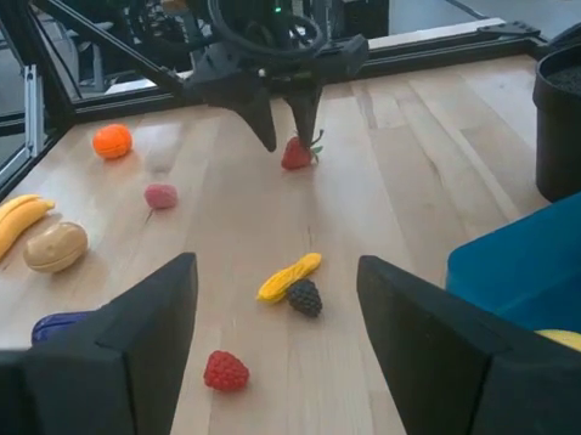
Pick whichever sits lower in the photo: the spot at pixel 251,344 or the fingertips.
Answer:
the spot at pixel 251,344
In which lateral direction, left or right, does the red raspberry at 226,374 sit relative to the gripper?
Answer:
left
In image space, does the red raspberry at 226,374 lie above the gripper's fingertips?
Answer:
no
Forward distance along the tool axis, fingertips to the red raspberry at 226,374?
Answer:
9.5 centimetres
